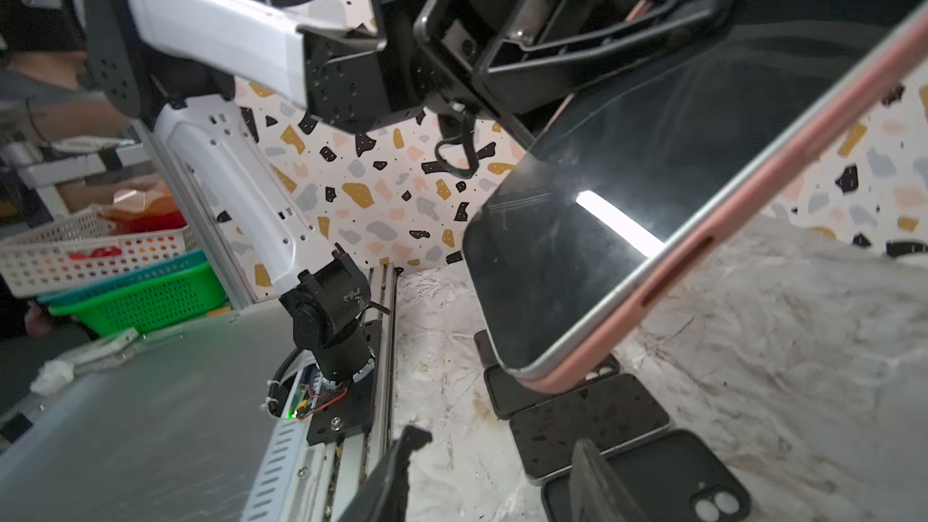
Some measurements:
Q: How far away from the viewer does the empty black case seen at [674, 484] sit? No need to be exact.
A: 29 centimeters
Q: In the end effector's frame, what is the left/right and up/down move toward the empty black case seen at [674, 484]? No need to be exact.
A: right by 15 centimeters; down by 20 centimeters
